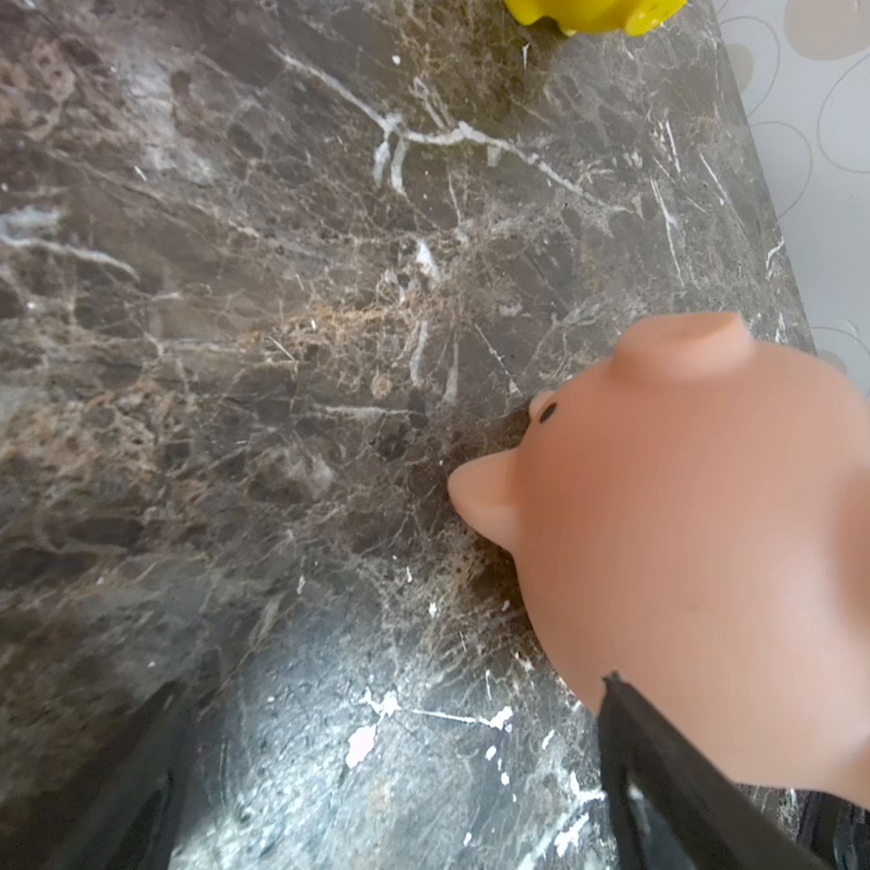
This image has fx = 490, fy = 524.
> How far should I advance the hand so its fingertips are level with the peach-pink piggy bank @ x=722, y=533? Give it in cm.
2.3 centimeters
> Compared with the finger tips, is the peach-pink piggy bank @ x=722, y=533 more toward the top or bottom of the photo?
Top
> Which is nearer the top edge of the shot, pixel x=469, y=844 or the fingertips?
The fingertips
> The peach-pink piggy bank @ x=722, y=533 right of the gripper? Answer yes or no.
Yes
